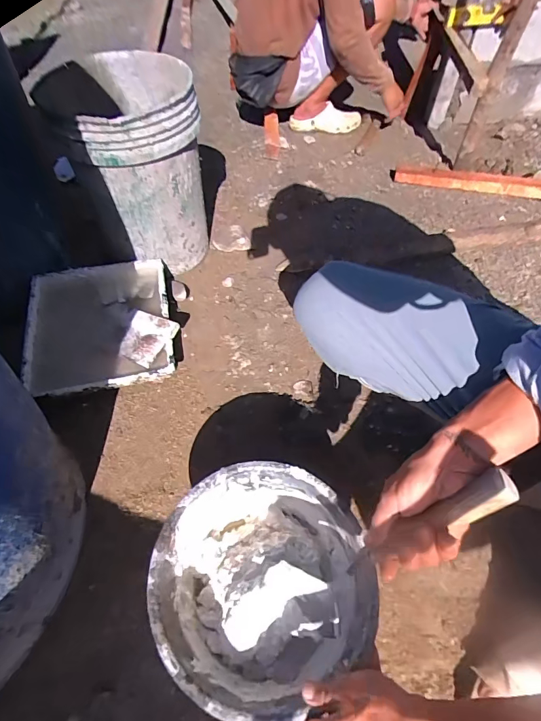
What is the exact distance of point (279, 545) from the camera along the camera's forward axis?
0.54m

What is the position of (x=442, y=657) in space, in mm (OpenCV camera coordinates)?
(231, 400, 541)

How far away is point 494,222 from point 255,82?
37.80 inches

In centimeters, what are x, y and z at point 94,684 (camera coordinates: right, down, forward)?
(-23.9, 44.0, 54.4)

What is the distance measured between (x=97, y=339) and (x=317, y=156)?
1.08 metres

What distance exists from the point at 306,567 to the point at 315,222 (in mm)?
923

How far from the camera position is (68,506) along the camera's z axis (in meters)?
0.62

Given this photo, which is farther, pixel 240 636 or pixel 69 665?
pixel 69 665

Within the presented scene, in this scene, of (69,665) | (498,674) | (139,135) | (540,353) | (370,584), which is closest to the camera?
(540,353)

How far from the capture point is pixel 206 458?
0.74 meters

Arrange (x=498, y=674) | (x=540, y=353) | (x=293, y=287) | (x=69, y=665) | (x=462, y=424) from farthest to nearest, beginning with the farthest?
(x=293, y=287) > (x=69, y=665) > (x=498, y=674) > (x=462, y=424) > (x=540, y=353)

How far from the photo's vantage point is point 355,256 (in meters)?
1.02

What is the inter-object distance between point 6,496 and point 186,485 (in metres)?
0.30

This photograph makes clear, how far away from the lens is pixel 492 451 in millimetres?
372

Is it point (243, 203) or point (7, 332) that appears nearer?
point (7, 332)

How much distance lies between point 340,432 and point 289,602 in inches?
13.41

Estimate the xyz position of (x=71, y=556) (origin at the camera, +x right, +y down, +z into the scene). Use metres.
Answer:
(-0.311, 0.308, 0.629)

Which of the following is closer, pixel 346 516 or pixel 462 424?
pixel 462 424

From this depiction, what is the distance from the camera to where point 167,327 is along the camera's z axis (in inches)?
32.51

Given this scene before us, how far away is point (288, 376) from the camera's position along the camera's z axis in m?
0.84

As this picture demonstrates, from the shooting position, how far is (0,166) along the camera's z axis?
77.9cm

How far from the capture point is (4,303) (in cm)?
82.5

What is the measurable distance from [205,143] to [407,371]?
145.4 centimetres
